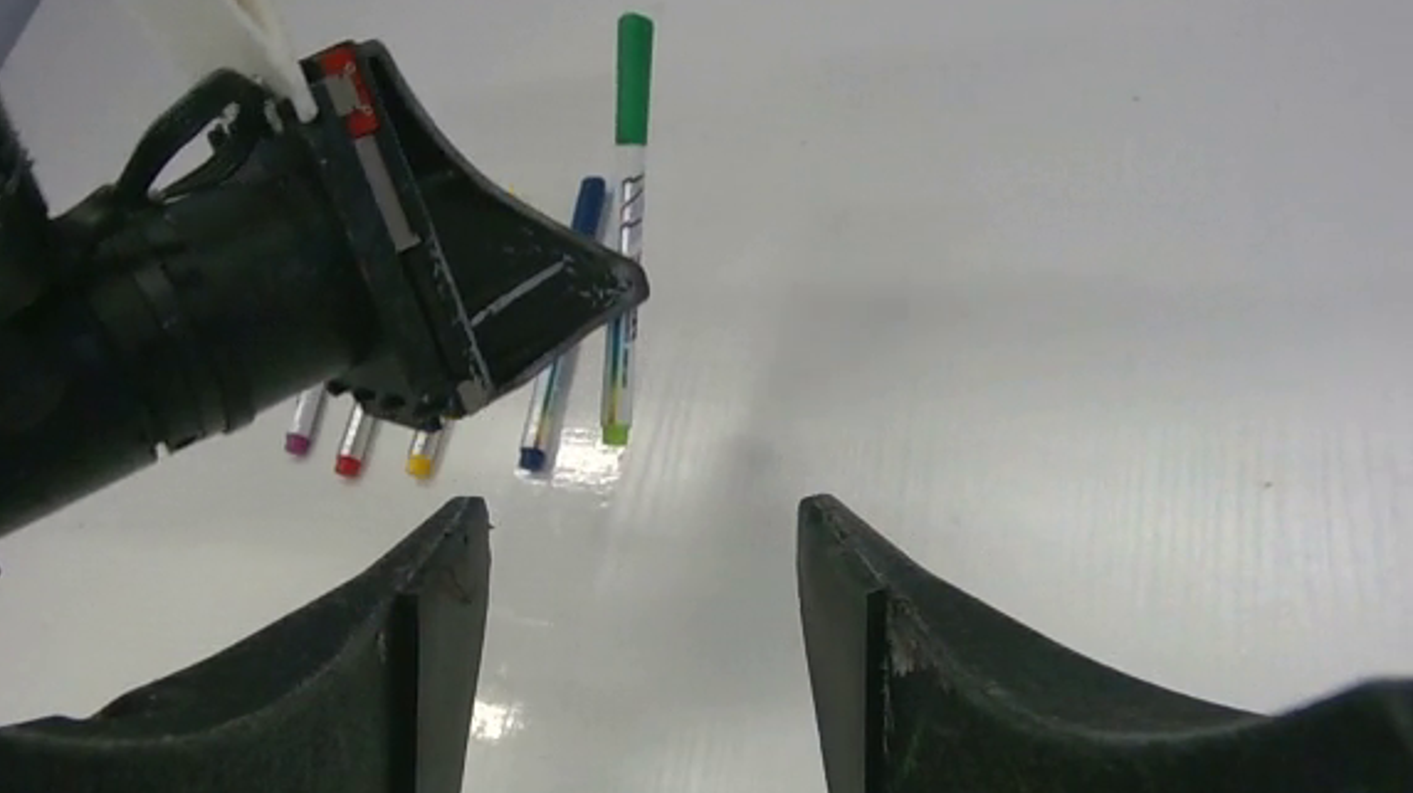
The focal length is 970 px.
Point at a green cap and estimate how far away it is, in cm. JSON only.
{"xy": [636, 30], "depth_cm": 31.9}
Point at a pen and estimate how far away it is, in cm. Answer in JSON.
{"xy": [547, 401], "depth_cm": 41.4}
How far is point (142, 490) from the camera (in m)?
0.483
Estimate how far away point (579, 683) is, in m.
0.360
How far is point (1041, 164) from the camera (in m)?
0.384
